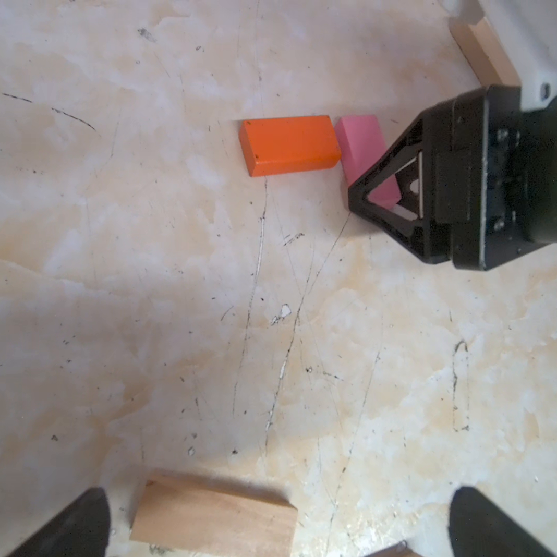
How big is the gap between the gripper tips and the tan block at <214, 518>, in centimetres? Looks like 8.6cm.
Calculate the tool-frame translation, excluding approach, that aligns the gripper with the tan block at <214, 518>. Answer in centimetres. Go 3.0cm to the left and 6.8cm down.
